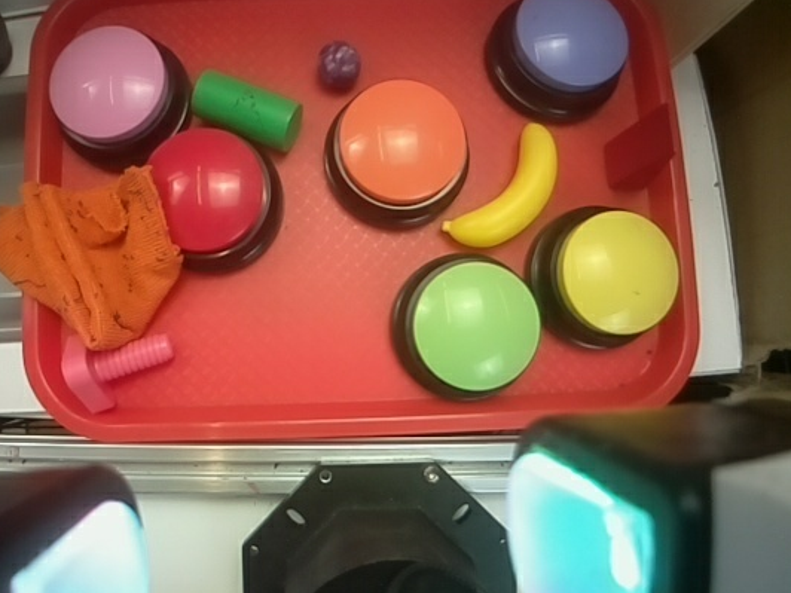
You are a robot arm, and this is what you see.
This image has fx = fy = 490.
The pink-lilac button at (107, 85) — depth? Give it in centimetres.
About 27.6 centimetres.
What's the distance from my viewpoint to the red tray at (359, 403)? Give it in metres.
About 0.296 metres.
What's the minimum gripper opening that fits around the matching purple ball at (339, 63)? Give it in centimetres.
About 2.6 centimetres.
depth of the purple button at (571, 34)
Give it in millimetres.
About 280 millimetres.
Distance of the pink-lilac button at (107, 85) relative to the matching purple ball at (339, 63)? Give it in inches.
About 5.4 inches.
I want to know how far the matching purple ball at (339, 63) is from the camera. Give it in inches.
About 11.3 inches.
